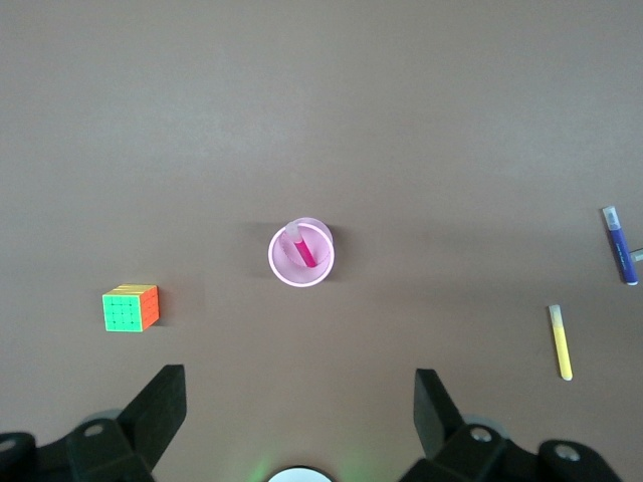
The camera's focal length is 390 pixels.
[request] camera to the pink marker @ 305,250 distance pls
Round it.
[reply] 0.58 metres or so.
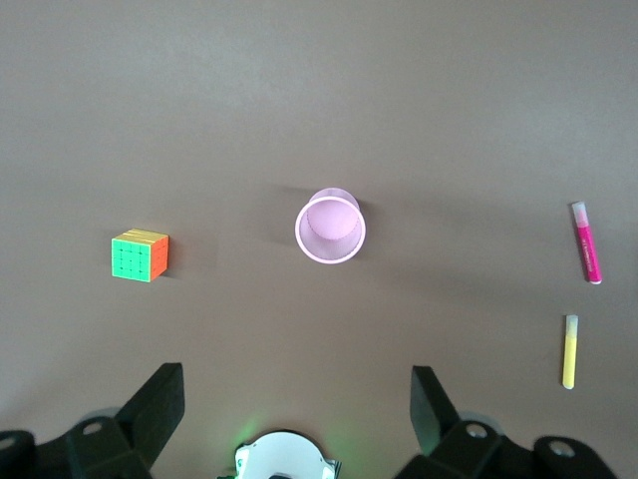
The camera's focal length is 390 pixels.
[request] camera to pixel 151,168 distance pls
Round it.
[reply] 0.58 metres or so.
